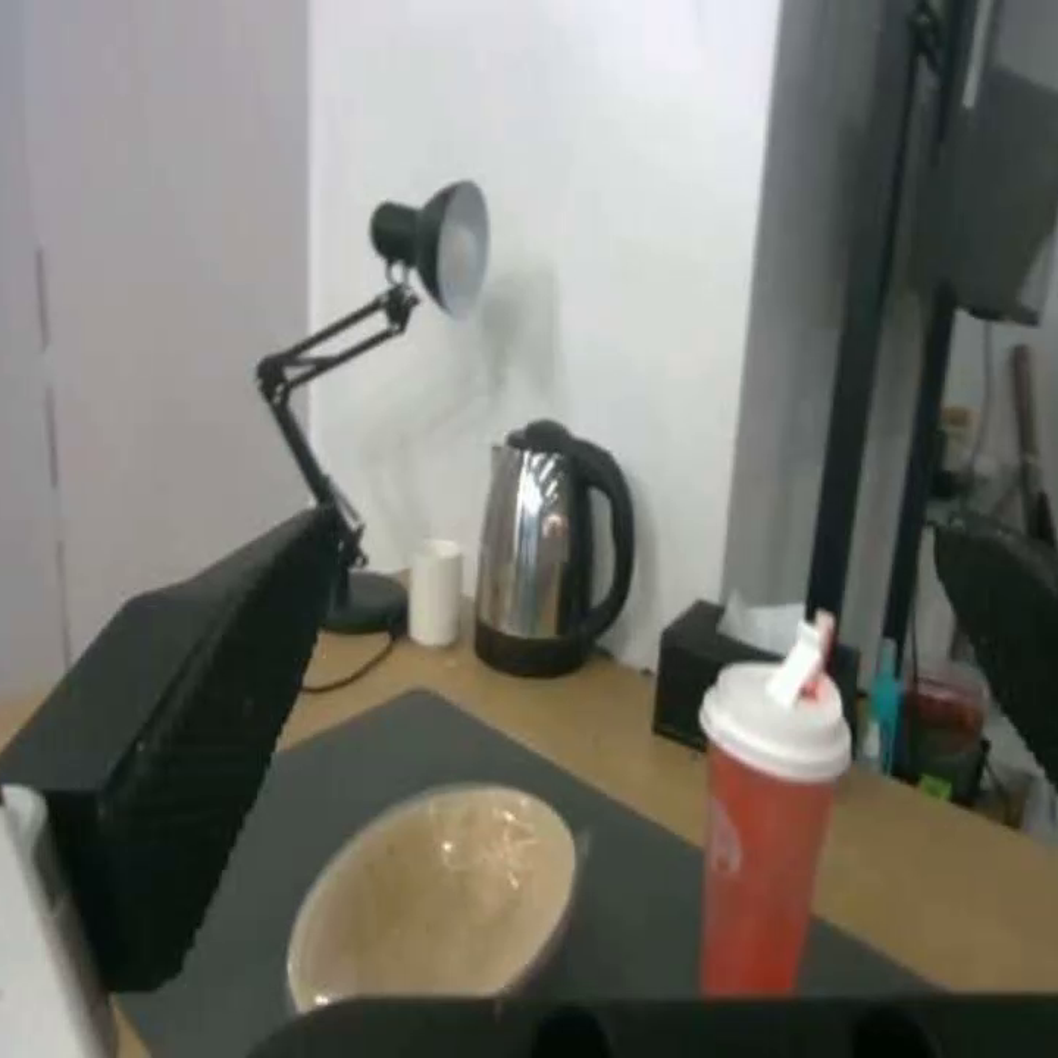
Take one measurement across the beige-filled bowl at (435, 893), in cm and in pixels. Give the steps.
True size: about 17.5 cm
Opposite edges: (301, 906), (573, 881)
Size in pixels = sqrt((573 - 301)^2 + (906 - 881)^2) = 273 px
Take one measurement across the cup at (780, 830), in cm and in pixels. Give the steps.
True size: about 6.9 cm
Opposite edges: (707, 830), (826, 830)
Size in pixels = 826 - 707 = 119 px
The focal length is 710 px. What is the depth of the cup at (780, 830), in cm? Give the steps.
Distance = focal length * true size / size in pixels = 710 * 6.9 / 119 = 41.2 cm
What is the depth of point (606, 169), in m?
0.921
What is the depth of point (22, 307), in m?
1.043
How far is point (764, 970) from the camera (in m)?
0.431
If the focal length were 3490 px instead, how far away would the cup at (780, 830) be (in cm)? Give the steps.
Distance = focal length * true size / size in pixels = 3490 * 6.9 / 119 = 202.4 cm
